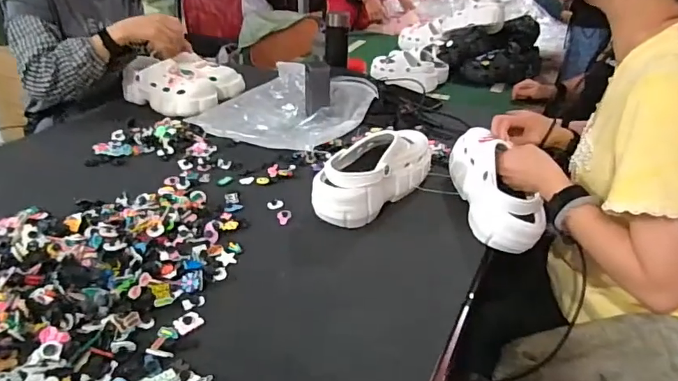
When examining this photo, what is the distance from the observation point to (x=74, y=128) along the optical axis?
1229 mm

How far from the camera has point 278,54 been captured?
2.513 m

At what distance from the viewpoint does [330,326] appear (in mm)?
583

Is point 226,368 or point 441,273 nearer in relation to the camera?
point 226,368

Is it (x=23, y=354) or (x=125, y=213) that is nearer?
(x=23, y=354)

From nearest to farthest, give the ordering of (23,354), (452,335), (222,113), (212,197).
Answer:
(23,354)
(452,335)
(212,197)
(222,113)

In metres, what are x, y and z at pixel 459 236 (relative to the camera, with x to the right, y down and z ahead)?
(0.191, 0.074, 0.748)

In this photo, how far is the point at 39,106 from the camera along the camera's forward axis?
1.247 metres

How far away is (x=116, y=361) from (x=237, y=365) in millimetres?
130

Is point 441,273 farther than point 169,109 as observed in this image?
No

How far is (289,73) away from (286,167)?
1.390ft

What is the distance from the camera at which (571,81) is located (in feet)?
5.645

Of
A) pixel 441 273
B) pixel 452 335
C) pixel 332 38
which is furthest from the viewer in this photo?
pixel 332 38

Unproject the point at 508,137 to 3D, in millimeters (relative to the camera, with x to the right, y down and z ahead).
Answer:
(297, -93, 829)

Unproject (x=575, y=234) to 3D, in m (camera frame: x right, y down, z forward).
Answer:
(0.334, 0.061, 0.665)

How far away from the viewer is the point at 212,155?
965 mm

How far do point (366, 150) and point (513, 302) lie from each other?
1.469 feet

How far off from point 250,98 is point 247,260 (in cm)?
58.5

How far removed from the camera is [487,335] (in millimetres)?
1001

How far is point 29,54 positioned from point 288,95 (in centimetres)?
57.8

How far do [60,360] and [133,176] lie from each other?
0.469m

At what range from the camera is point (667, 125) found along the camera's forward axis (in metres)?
0.542

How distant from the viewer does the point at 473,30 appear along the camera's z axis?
6.051ft
